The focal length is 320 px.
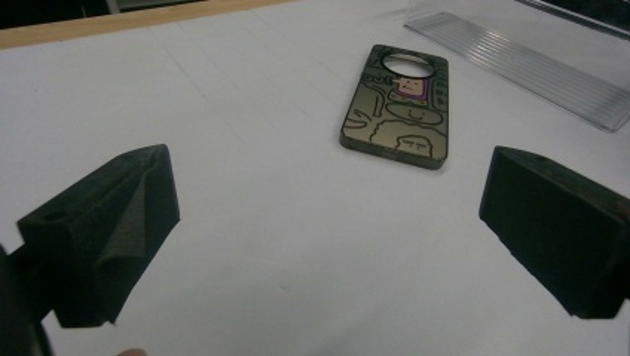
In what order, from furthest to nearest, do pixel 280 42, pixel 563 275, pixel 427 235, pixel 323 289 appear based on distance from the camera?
pixel 280 42 → pixel 427 235 → pixel 323 289 → pixel 563 275

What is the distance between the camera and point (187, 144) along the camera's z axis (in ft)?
0.76

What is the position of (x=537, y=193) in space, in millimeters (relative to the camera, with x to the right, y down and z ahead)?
(54, 4, 77)

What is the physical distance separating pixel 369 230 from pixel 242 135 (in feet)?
0.39

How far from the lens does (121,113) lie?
0.25m

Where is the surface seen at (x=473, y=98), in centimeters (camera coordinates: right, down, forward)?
(15.0, -7.6, 30.5)

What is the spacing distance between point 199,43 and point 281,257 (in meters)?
0.26

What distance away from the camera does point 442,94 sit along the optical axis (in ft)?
0.92

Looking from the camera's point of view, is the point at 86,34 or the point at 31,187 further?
the point at 86,34

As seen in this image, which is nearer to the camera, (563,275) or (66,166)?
(563,275)

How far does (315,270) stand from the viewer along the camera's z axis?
0.568 ft

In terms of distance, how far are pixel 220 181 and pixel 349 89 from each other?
0.500 feet

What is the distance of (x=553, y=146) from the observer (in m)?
0.26

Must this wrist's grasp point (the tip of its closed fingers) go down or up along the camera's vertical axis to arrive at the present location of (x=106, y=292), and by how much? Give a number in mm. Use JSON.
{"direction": "down", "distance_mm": 27}

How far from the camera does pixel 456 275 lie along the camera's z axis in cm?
17.8

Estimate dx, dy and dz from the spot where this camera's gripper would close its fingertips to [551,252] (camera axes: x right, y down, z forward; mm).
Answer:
(50, 22, -34)

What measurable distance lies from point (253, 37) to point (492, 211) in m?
0.33

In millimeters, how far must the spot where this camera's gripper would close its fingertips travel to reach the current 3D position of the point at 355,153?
134

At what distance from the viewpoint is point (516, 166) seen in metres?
0.08

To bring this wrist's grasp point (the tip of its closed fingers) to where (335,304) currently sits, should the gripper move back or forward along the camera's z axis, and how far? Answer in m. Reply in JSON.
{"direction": "forward", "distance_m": 0.054}

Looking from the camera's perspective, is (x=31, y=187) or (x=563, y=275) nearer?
(x=563, y=275)

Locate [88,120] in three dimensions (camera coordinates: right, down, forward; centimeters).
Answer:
(-17.0, -4.3, 24.0)

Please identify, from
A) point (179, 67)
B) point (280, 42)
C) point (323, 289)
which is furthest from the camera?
point (280, 42)

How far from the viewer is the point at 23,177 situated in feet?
0.65

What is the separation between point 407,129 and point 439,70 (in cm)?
10.6

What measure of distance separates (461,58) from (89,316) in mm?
397

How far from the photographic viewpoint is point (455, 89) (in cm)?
31.2
